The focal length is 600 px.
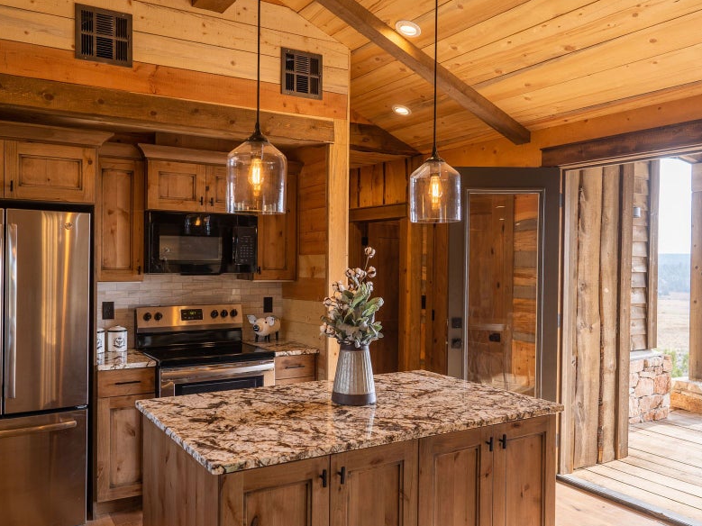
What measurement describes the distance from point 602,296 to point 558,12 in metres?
2.32

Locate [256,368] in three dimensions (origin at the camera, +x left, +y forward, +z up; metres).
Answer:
(0.62, 3.94, -0.70)

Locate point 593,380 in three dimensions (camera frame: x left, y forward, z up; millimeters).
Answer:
(-1844, 4557, -896)

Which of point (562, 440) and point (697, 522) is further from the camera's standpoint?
point (562, 440)

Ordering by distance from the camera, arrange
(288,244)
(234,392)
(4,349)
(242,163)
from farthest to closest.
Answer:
(288,244) → (4,349) → (234,392) → (242,163)

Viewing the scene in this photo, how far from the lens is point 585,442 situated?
4.54 metres

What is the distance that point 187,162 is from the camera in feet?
13.3

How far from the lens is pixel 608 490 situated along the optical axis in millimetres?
4025

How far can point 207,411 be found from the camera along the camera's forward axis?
7.51 feet

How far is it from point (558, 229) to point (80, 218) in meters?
3.09

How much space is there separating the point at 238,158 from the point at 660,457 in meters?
4.37

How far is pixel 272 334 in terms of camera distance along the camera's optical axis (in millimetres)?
4705

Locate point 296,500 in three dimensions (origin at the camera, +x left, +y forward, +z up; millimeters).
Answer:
(173, 1905, -760)

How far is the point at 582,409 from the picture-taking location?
4.50 meters

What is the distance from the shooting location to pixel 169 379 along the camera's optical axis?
143 inches

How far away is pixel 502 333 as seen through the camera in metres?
4.27

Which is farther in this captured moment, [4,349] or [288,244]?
[288,244]

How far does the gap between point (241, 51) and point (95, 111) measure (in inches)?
38.9

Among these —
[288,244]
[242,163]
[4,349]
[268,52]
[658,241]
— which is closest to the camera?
[242,163]

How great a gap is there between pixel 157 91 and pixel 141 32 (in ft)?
1.11

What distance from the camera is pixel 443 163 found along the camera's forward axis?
2.33m

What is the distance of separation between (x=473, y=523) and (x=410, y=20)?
2.77m

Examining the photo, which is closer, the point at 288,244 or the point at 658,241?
the point at 288,244
